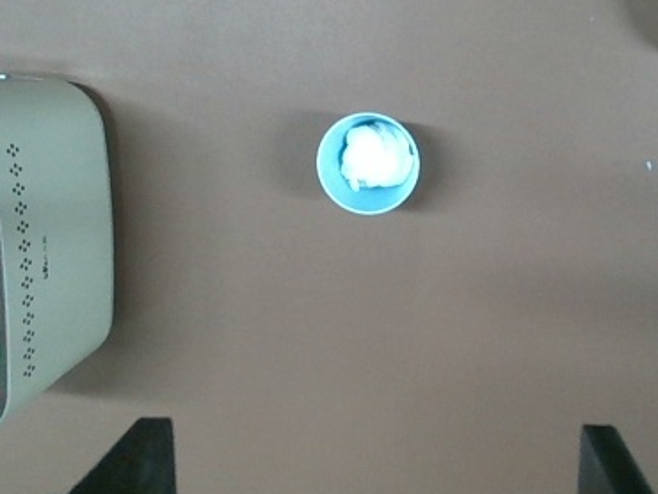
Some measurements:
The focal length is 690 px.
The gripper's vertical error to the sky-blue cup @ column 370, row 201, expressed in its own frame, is 27 millimetres up.
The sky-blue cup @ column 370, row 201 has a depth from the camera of 560 millimetres.
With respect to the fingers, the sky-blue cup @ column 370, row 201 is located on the left.
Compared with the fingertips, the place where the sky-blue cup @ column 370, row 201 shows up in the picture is higher.
